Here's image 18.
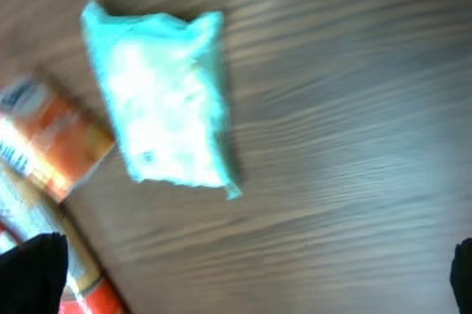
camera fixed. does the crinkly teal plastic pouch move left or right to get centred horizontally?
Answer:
Right.
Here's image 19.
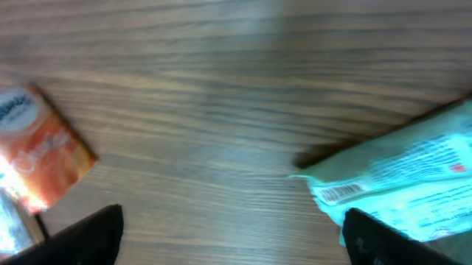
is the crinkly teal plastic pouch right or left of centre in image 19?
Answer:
Right.
